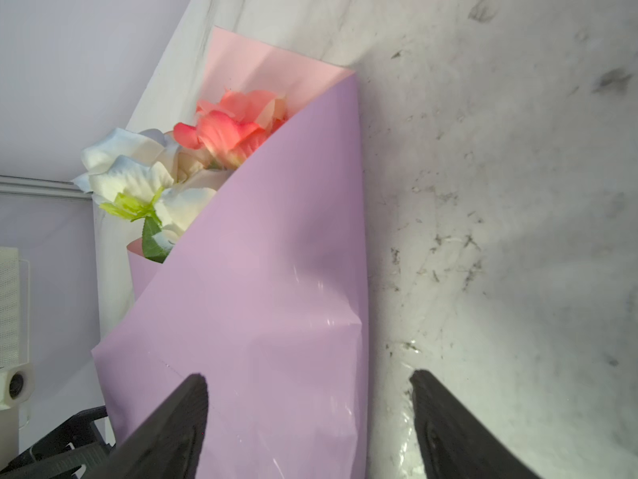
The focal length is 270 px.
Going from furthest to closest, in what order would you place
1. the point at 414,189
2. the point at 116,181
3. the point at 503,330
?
the point at 116,181 > the point at 414,189 > the point at 503,330

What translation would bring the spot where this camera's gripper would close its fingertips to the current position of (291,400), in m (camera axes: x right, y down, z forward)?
(-0.011, 0.040, 0.064)

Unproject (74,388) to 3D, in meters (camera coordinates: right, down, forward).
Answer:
(-0.560, 0.318, 0.592)

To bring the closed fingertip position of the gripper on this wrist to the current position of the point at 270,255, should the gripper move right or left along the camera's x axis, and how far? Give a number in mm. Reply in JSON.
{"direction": "left", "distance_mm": 20}

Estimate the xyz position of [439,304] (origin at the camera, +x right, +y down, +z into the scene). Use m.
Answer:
(0.056, 0.028, 0.130)

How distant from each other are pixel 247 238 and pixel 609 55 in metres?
0.157

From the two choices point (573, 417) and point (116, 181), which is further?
point (116, 181)

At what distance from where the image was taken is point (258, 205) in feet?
0.457

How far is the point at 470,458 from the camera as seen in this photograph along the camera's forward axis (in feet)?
0.212

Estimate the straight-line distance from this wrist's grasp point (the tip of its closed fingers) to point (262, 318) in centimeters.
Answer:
6.9

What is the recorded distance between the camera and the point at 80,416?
0.908 ft

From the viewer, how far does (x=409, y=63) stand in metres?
0.135

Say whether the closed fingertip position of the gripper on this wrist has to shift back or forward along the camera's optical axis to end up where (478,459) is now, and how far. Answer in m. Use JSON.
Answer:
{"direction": "back", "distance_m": 0.033}

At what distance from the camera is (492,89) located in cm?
11.4

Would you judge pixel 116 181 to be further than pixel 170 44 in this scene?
No

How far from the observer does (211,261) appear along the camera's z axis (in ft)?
0.523

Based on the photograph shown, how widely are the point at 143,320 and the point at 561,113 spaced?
0.279 metres

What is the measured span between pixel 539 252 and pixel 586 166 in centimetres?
3.1

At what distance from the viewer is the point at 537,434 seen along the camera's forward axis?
0.356ft

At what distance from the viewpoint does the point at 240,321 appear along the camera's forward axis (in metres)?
0.168

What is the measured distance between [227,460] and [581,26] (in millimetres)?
281

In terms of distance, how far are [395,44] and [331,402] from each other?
17.9 centimetres

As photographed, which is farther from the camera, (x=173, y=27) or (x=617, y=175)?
(x=173, y=27)

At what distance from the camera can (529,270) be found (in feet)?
0.356

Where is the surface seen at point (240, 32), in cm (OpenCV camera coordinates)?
(-6.9, -17.0, 22.7)

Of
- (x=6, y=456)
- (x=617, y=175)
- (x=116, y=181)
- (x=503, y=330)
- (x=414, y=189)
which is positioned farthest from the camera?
(x=6, y=456)

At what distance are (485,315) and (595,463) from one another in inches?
2.04
